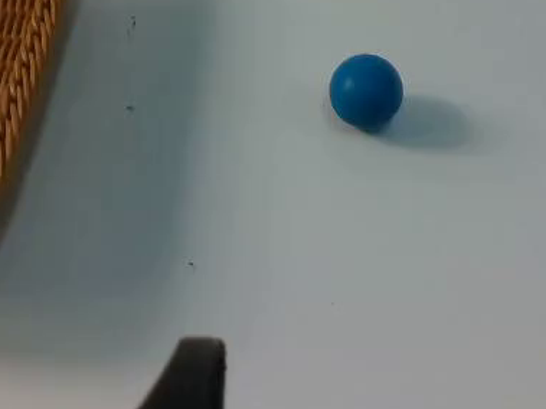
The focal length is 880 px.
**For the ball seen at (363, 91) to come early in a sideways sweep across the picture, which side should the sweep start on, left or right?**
Right.

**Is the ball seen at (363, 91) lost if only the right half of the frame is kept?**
No.

